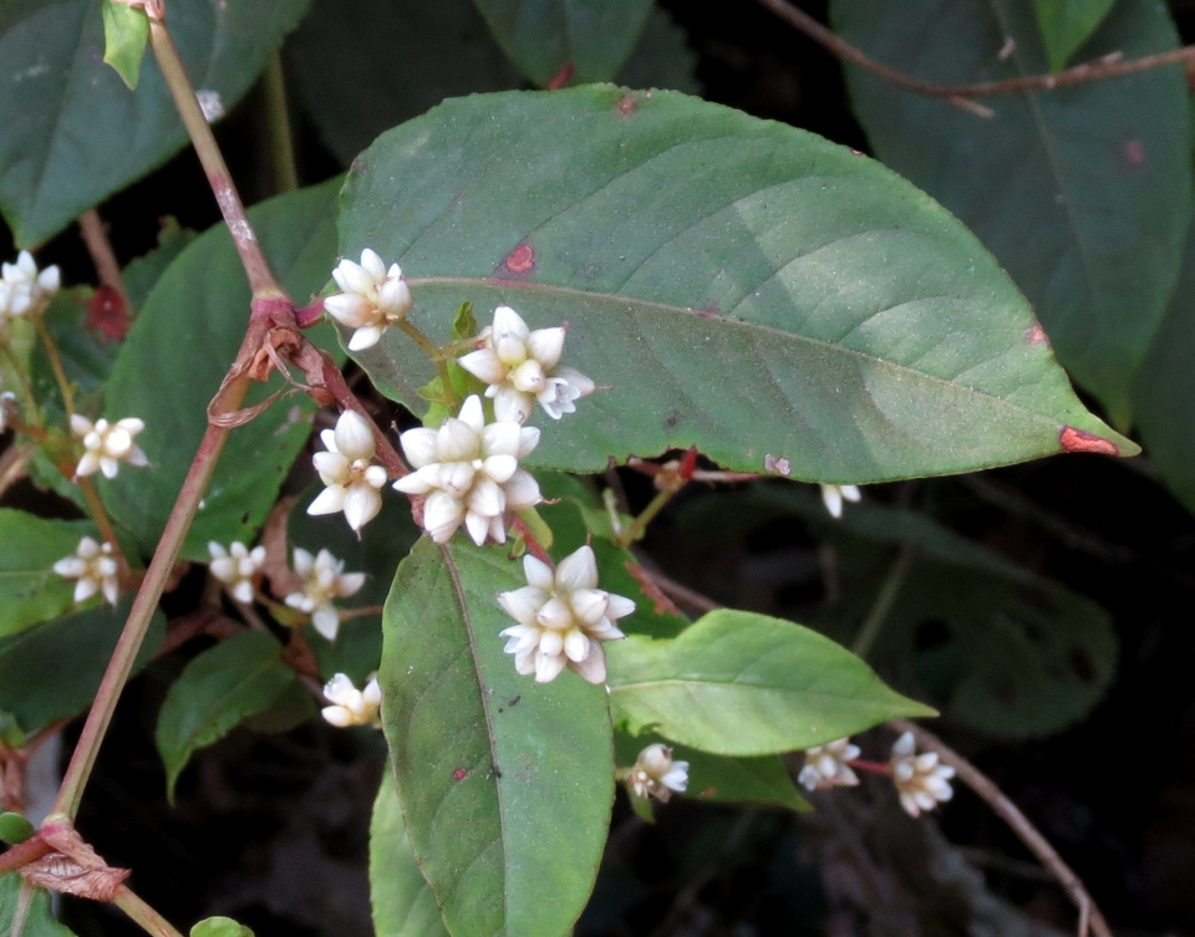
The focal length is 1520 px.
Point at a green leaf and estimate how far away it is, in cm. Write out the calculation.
Position in the image: (713, 286)
Edges: (352, 174), (1130, 448)
Size in the image = sqrt((1130 - 352)^2 + (448 - 174)^2) = 825 px
Real size: about 8.8 cm
Depth = focal length * real size / size in the image = 1520 * 8.8 / 825 = 16.2 cm
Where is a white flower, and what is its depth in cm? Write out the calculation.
Position in the image: (469, 473)
Edges: (423, 503), (538, 432)
Size in the image = sqrt((538 - 423)^2 + (503 - 432)^2) = 135 px
Real size: about 1.3 cm
Depth = focal length * real size / size in the image = 1520 * 1.3 / 135 = 14.6 cm
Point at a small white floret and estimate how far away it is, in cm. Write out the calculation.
Position in the image: (525, 368)
Edges: (481, 335), (575, 407)
Size in the image = sqrt((575 - 481)^2 + (407 - 335)^2) = 118 px
Real size: about 1.1 cm
Depth = focal length * real size / size in the image = 1520 * 1.1 / 118 = 14.2 cm
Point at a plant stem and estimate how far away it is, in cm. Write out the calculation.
Position in the image: (212, 161)
Edges: (152, 16), (267, 290)
Size in the image = sqrt((267 - 152)^2 + (290 - 16)^2) = 297 px
Real size: about 3.3 cm
Depth = focal length * real size / size in the image = 1520 * 3.3 / 297 = 16.9 cm
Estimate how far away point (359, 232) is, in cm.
17.1
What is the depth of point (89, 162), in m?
0.194
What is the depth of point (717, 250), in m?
0.165
